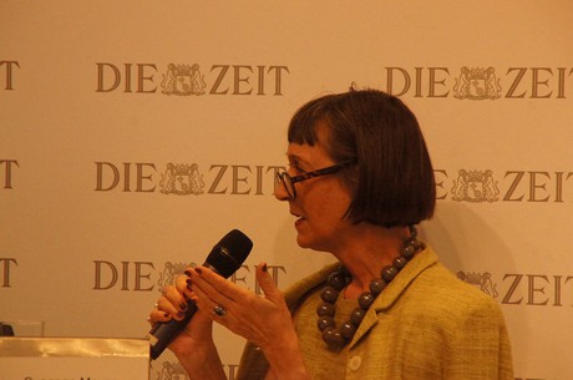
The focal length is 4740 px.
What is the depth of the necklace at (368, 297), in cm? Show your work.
Edge pixels: (412, 226), (323, 342)
True size: about 21.8 cm
Size in pixels = sqrt((412 - 323)^2 + (342 - 226)^2) = 146 px
Distance from the camera = focal length * true size / size in pixels = 4740 * 21.8 / 146 = 707.8 cm
